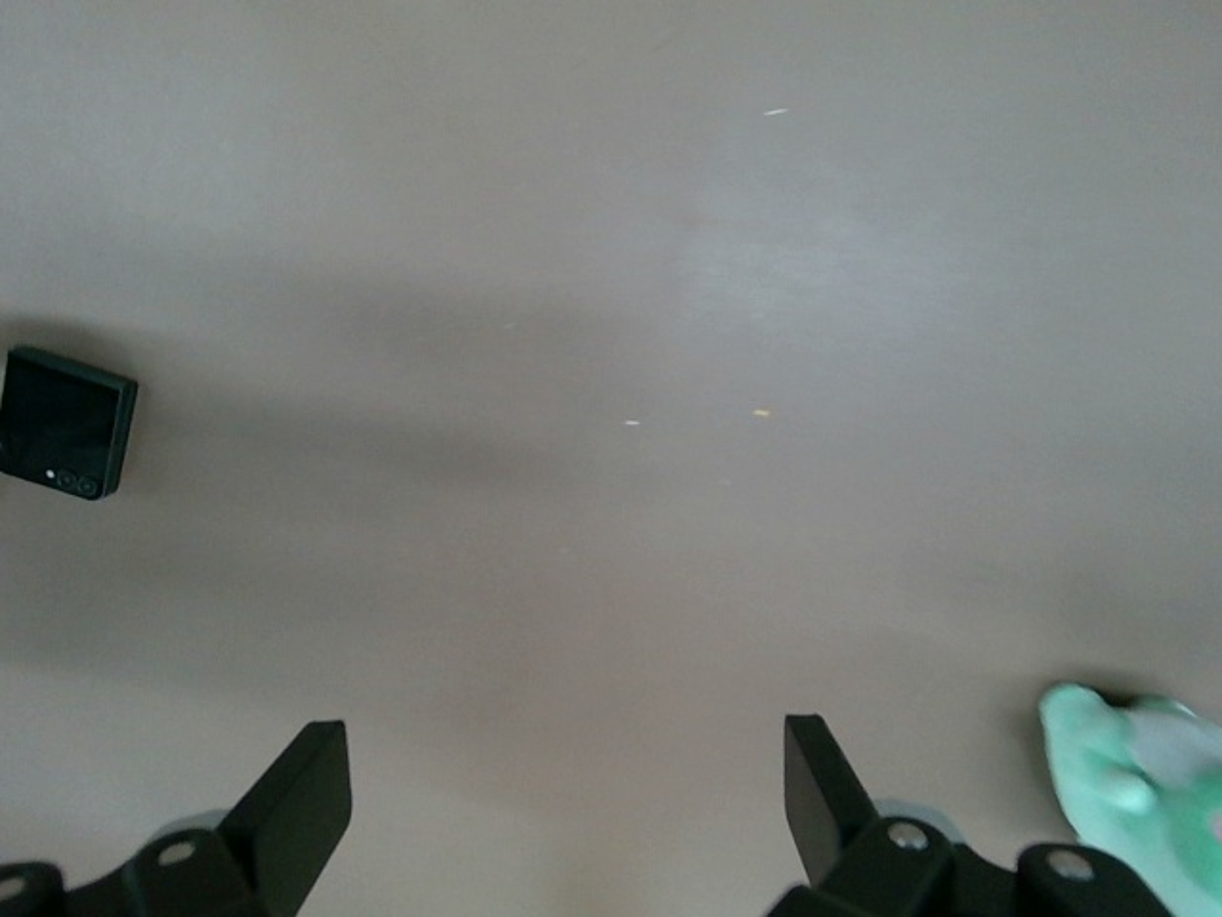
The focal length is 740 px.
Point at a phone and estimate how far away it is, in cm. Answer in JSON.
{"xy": [69, 421], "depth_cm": 46.7}
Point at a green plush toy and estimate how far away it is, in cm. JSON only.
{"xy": [1137, 763], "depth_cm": 43.0}
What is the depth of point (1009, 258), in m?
0.447
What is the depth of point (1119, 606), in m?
0.496
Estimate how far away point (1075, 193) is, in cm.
43.8
